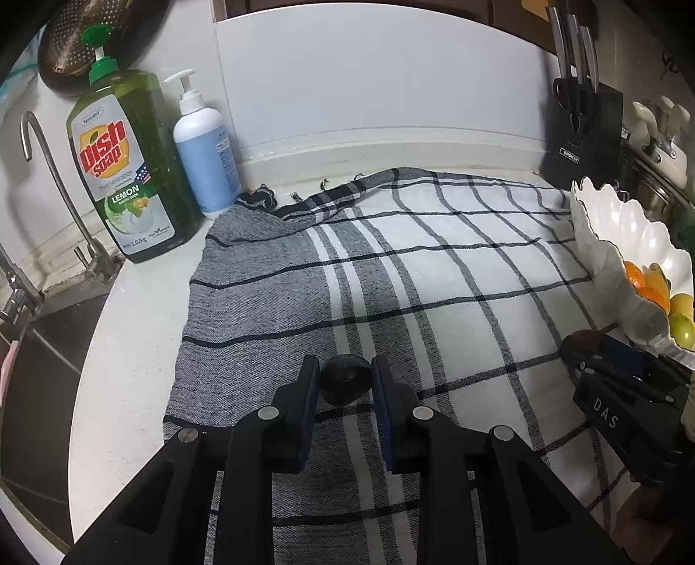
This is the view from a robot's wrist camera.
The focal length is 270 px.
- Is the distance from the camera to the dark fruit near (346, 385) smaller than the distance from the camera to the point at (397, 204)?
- yep
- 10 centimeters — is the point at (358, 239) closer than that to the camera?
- nope
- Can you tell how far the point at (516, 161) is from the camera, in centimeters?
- 37.1 centimeters
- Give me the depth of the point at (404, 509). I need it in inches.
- 3.9 inches
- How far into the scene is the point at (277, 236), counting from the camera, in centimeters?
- 25.5 centimeters
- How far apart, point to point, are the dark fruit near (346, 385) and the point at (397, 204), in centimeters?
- 22.6 centimeters
